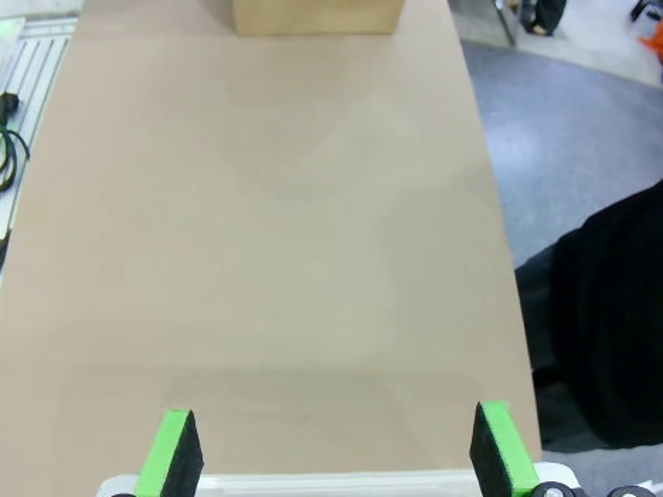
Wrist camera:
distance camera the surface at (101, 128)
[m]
Roughly 0.599 meters.
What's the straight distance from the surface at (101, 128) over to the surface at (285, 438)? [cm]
Roughly 43.5 centimeters.
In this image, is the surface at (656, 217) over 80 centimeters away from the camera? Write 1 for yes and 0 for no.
0
